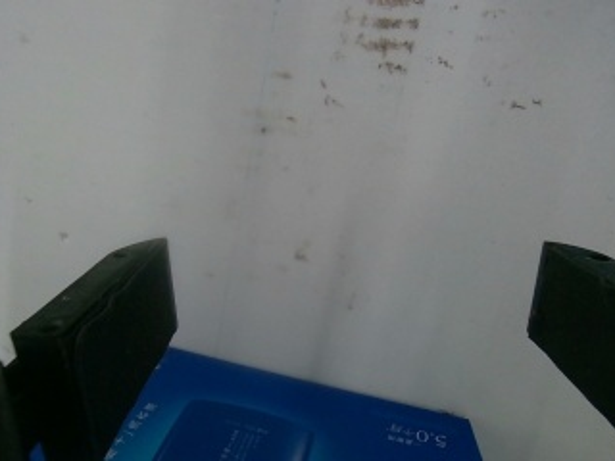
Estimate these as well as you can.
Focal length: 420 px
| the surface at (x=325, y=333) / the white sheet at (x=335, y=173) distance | 0.10 metres |
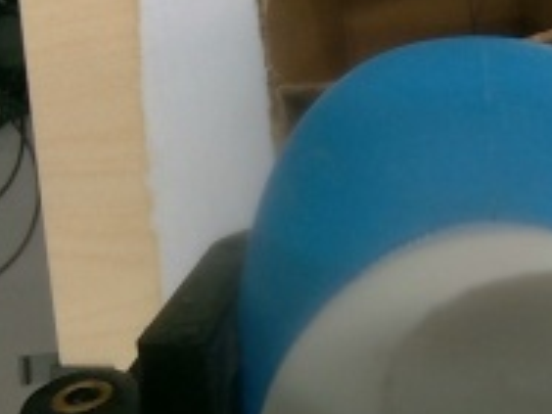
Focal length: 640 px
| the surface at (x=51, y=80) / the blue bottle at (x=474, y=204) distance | 0.42 metres |
